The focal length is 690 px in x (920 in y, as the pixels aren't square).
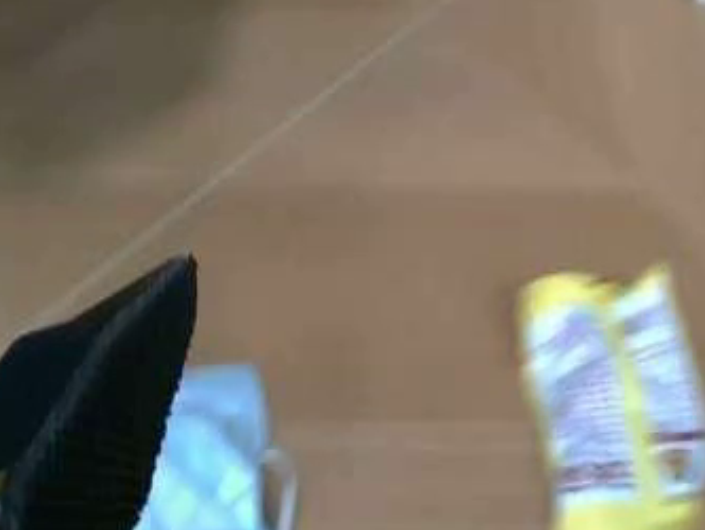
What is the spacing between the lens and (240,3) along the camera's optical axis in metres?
0.572

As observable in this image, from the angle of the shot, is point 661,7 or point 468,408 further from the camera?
point 661,7

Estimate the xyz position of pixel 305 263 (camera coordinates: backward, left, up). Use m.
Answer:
(-0.430, 0.028, 0.000)

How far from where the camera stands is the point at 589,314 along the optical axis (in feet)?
1.232

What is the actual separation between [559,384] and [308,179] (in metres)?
0.200

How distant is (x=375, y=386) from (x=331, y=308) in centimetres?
5.0

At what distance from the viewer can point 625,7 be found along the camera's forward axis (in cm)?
53.8

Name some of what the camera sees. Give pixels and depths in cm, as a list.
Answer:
- pale wad [212, 486]: 34.1 cm
- yellow wrapper [617, 410]: 35.0 cm

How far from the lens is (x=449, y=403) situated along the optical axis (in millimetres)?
375

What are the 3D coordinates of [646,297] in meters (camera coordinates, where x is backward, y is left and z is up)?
(-0.376, -0.169, -0.014)

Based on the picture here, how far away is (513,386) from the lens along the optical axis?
376 millimetres

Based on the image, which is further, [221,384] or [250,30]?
[250,30]

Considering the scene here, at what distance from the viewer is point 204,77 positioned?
20.78 inches

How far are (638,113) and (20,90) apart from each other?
0.461 meters

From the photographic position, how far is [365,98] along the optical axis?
503mm

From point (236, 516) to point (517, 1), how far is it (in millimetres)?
383

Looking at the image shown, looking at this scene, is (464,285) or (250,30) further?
(250,30)

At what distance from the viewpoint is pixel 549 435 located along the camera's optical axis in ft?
1.165
